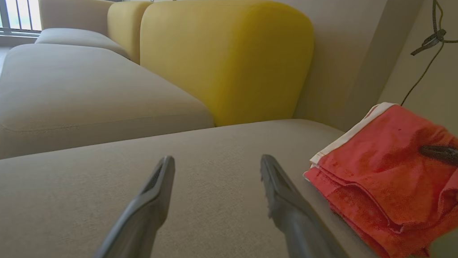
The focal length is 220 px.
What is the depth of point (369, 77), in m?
0.689
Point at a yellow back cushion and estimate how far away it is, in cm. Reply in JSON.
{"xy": [229, 53], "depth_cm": 67.8}
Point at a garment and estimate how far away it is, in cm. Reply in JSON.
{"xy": [394, 183], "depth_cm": 23.7}
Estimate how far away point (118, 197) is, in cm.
23.9
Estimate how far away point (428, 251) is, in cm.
23.7
